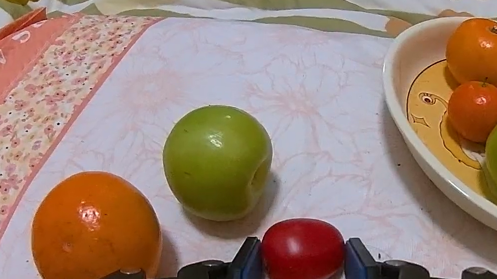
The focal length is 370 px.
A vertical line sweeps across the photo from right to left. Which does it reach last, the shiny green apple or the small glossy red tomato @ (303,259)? The shiny green apple
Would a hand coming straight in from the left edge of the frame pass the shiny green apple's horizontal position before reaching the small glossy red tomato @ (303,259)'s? Yes
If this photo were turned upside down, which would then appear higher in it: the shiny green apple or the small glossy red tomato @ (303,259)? The small glossy red tomato
